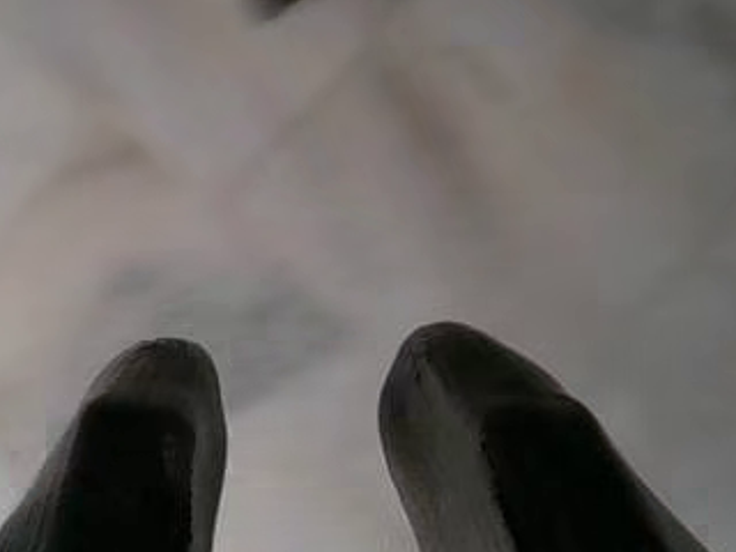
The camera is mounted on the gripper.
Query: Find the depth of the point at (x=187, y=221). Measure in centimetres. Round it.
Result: The depth is 74 cm.
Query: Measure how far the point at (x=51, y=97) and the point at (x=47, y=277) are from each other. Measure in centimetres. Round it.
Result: The distance is about 15 cm.
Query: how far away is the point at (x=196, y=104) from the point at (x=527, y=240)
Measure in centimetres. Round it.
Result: ~29 cm
